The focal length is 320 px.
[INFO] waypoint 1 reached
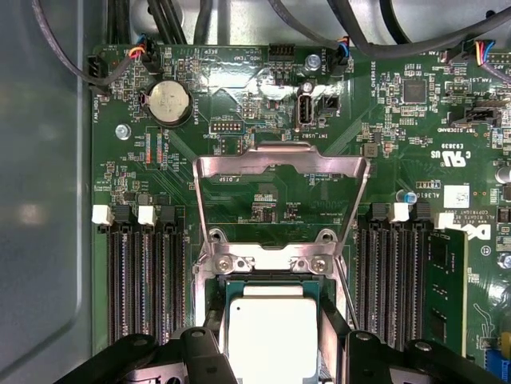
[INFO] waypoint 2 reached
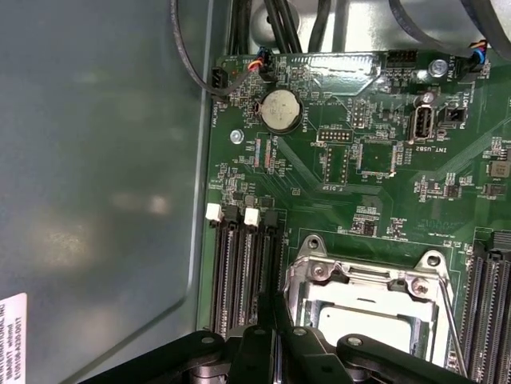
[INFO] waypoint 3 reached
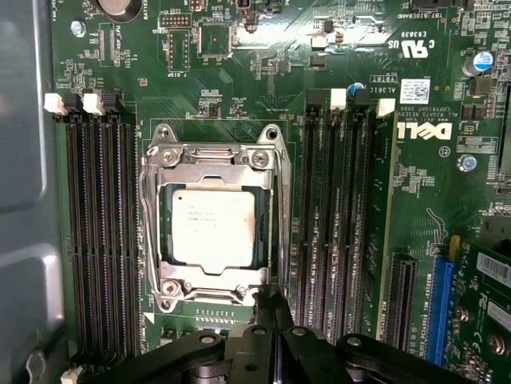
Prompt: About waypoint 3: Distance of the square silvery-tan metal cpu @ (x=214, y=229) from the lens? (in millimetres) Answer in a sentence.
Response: The camera's distance to the square silvery-tan metal cpu @ (x=214, y=229) comes out to 158 millimetres.

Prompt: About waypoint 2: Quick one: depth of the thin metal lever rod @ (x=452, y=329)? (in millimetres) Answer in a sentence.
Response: The camera sees the thin metal lever rod @ (x=452, y=329) at a depth of 142 millimetres.

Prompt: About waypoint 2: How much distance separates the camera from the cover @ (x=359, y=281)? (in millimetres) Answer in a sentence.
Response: The distance from the camera to the cover @ (x=359, y=281) is 150 millimetres.

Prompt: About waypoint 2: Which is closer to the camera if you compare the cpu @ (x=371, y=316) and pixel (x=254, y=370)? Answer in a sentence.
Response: From the camera's viewpoint, the closer of the cpu @ (x=371, y=316) and pixel (x=254, y=370) is pixel (x=254, y=370).

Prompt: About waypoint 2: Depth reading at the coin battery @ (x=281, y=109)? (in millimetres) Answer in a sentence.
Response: Measured from the camera, the coin battery @ (x=281, y=109) is 158 millimetres away.

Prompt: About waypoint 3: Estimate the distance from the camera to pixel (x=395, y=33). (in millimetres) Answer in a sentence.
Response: The estimated depth of pixel (x=395, y=33) from the camera is 145 millimetres.

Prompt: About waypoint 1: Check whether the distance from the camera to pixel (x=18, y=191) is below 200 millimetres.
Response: yes

